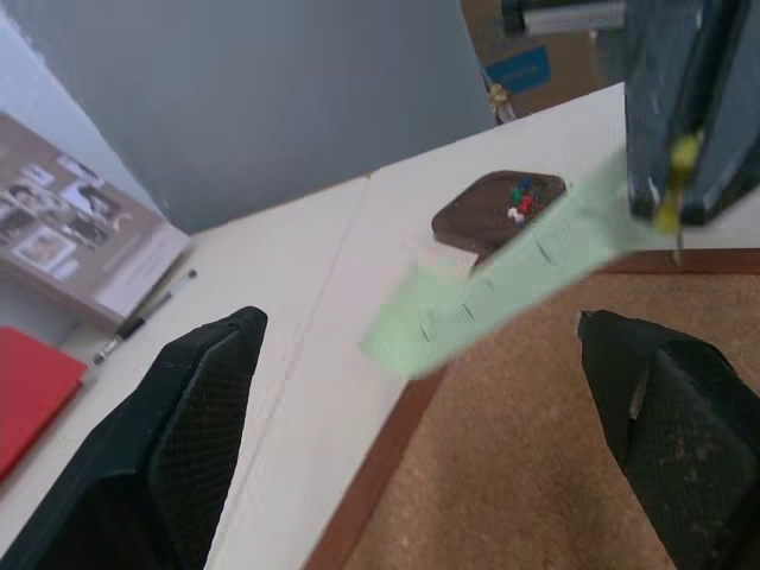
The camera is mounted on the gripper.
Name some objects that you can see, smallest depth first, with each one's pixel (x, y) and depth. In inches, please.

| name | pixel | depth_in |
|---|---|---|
| brown cork board | [508, 463] | 8.0 |
| dark wooden tray | [476, 221] | 14.1 |
| black pen | [133, 324] | 20.7 |
| photo book | [68, 234] | 21.0 |

